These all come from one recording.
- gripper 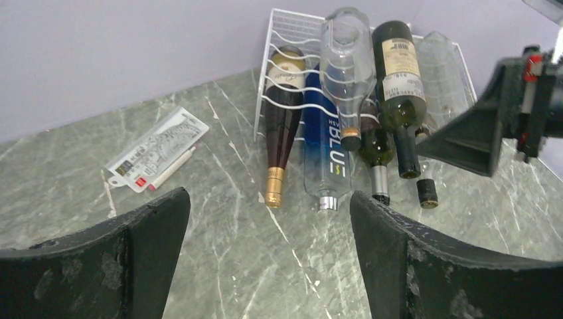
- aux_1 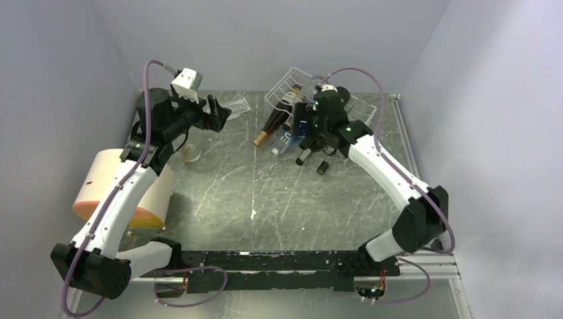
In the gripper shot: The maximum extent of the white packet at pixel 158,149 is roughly 186 millimetres.
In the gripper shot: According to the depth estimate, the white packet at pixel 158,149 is 512 millimetres from the camera.
